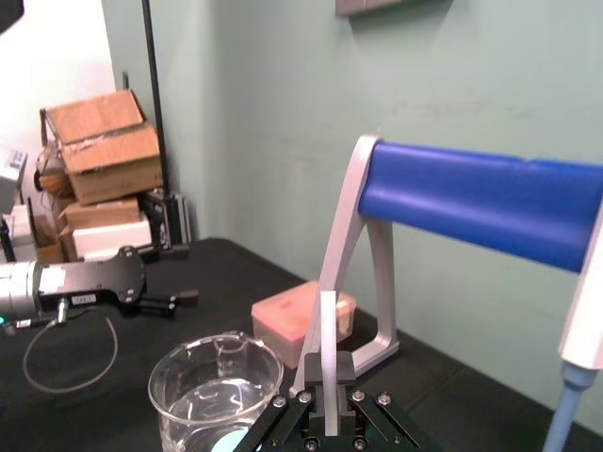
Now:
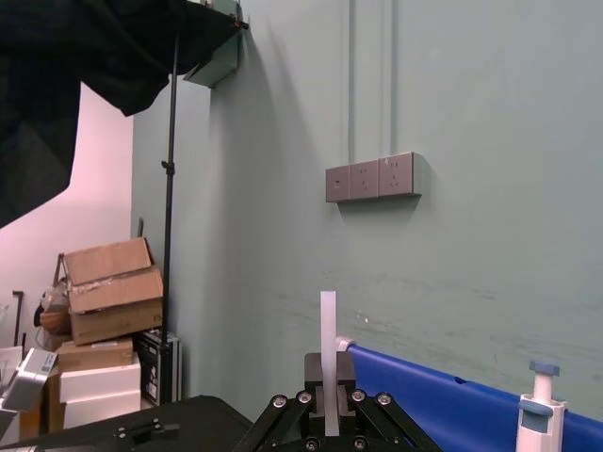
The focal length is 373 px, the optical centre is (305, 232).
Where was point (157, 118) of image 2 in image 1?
out of view
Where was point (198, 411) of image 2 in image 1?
[208, 250]
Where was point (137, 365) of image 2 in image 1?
[145, 223]
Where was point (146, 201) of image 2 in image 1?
[126, 50]
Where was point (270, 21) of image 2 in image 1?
out of view
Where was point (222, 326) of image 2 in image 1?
[226, 179]
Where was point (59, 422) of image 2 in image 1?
hidden
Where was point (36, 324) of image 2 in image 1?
[38, 188]
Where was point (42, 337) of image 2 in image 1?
[48, 201]
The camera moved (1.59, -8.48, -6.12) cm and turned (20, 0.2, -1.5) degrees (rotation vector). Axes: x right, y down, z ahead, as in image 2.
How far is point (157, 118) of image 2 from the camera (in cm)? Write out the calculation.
In image 1: out of view, so can't triangulate
Depth ~ 212.3 cm
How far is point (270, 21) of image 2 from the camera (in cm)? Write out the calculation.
In image 1: out of view, so can't triangulate
Depth ~ 122.6 cm
